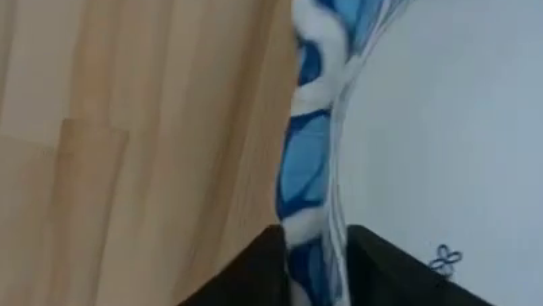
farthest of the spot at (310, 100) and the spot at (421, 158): spot at (421, 158)
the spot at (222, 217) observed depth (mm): 189
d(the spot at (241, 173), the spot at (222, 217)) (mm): 21
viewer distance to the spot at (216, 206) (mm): 188
